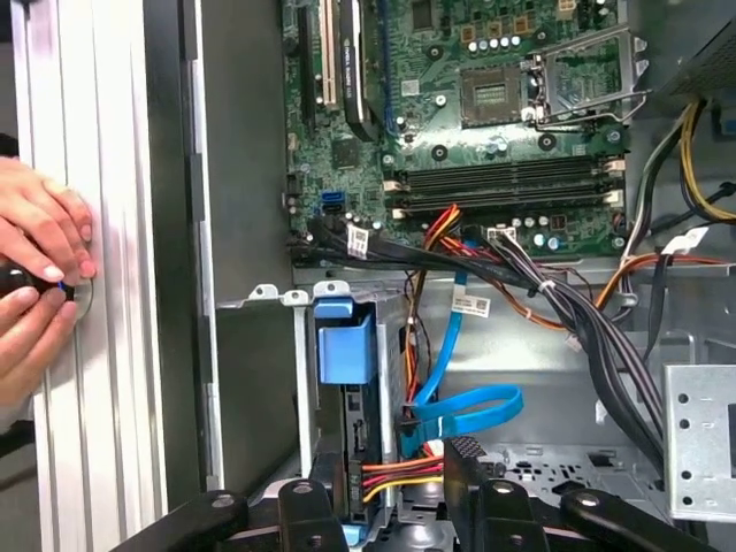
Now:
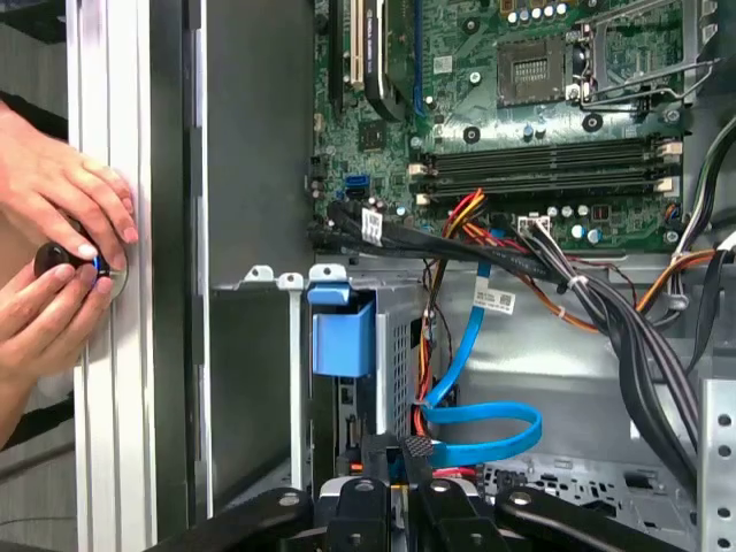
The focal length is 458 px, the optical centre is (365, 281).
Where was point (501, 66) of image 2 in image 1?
[464, 90]
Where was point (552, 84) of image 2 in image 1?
[510, 107]
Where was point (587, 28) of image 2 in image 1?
[538, 58]
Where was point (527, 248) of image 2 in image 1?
[499, 257]
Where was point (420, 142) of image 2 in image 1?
[392, 159]
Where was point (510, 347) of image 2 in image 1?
[481, 348]
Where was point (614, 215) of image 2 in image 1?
[570, 224]
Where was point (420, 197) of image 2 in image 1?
[396, 211]
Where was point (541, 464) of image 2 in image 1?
[514, 453]
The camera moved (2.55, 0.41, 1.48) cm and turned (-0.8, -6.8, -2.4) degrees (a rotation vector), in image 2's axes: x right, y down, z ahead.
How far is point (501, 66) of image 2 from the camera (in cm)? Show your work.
Same point in image 1: (464, 90)
Lens distortion: small
Without the rotation = (464, 90) rotated by (0.8, 6.8, 2.4) degrees = (532, 81)
Disparity in x = 532 - 501 = 31 px
Pixels from centre = 532 - 365 = 167 px
Depth = (focal length · move right - pixels from centre · move ahead) / disparity = (458 · 2.55 - 167 · 1.48) / 31 = (1167.9 - 247.16) / 31 = 920.74 / 31 = 29.7 cm
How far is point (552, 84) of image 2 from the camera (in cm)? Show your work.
Same point in image 1: (510, 107)
Lens distortion: small
Without the rotation = (510, 107) rotated by (0.8, 6.8, 2.4) degrees = (581, 99)
Disparity in x = 581 - 552 = 29 px
Pixels from centre = 581 - 365 = 216 px
Depth = (focal length · move right - pixels from centre · move ahead) / disparity = (458 · 2.55 - 216 · 1.48) / 29 = (1167.9 - 319.68) / 29 = 848.22 / 29 = 29.2 cm
